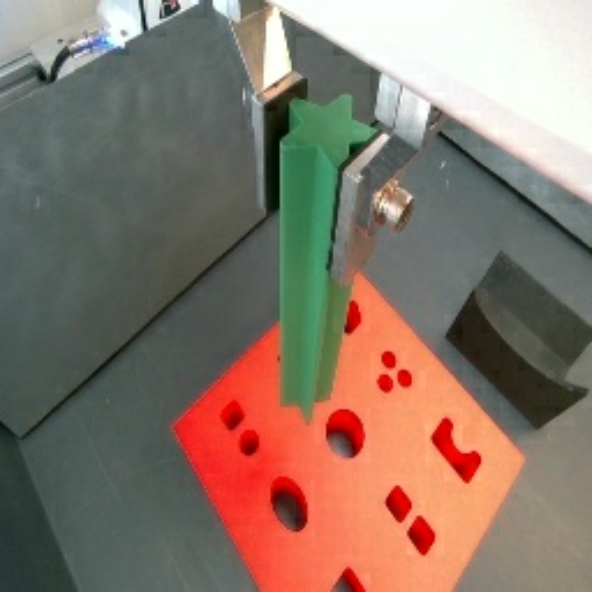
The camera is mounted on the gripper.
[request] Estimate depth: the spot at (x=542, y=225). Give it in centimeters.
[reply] 50.8 cm
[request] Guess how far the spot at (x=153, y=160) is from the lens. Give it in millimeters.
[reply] 408 mm
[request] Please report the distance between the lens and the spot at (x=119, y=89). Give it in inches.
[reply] 15.1 in
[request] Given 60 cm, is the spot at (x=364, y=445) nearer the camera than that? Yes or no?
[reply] yes
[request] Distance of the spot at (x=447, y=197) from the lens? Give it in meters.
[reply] 0.526 m
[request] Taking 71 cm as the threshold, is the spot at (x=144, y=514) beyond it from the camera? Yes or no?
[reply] no
